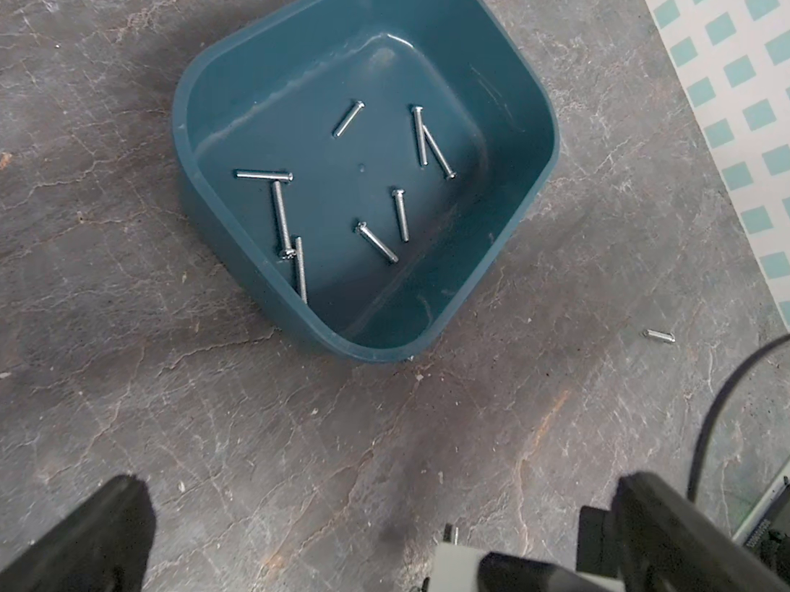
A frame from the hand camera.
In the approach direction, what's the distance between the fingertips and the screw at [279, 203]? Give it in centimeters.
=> 19.2
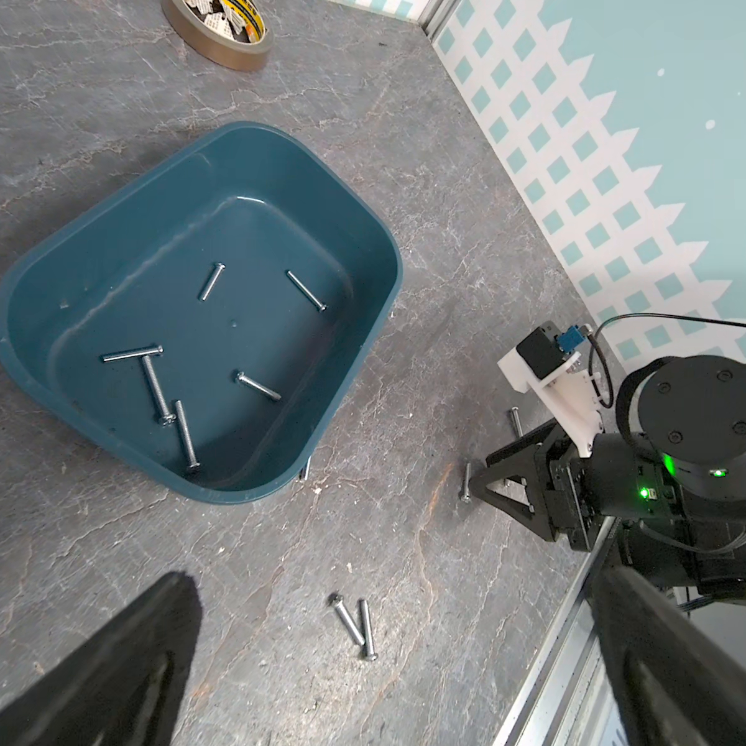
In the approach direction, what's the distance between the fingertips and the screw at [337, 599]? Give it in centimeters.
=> 11.8
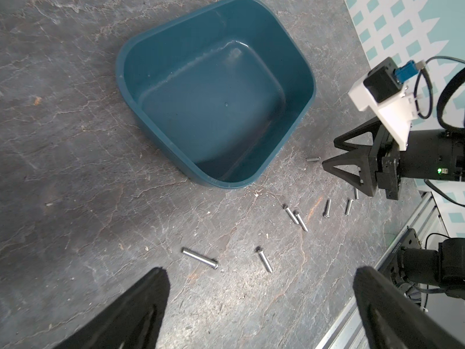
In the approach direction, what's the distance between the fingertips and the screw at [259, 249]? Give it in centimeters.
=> 12.1
